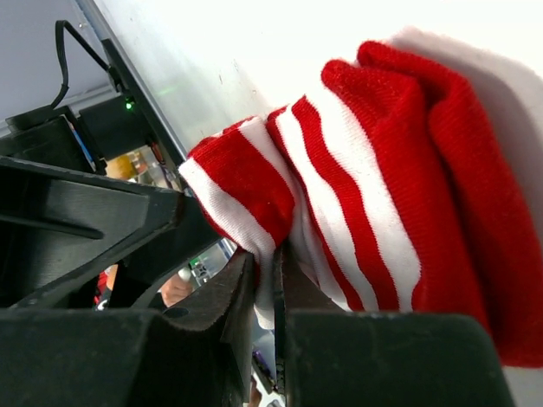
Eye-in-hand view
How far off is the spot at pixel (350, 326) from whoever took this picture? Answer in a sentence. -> I'd estimate 3.2 cm.
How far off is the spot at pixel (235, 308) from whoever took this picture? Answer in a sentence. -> I'd estimate 7.6 cm.
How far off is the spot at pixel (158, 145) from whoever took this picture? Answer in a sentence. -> I'd estimate 39.4 cm.
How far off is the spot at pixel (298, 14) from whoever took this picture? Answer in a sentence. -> I'd estimate 8.8 cm.
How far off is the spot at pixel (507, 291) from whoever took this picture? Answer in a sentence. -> I'd estimate 6.7 cm.
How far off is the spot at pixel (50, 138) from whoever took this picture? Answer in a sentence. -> I'd estimate 33.7 cm.
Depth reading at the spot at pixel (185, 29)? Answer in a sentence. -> The camera is 16.8 cm from the spot at pixel (185, 29).
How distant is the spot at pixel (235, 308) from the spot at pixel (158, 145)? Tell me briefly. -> Looks like 35.1 cm.
